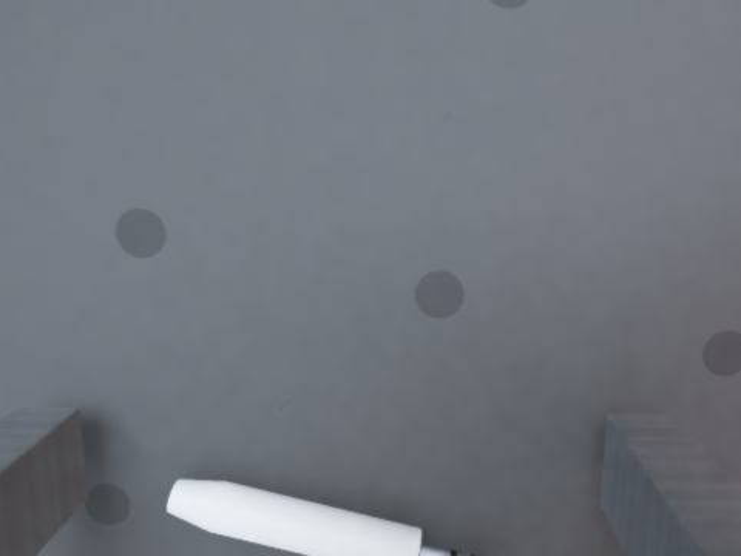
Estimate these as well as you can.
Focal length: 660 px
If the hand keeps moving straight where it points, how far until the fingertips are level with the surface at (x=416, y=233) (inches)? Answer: 0.3 in
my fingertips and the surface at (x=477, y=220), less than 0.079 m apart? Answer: yes
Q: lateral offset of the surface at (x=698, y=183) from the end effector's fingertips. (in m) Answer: 0.051 m right
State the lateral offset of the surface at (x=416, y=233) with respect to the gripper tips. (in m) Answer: 0.011 m right
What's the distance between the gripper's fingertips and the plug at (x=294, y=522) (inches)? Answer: 0.5 in
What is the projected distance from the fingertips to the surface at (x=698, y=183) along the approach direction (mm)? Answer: 7 mm
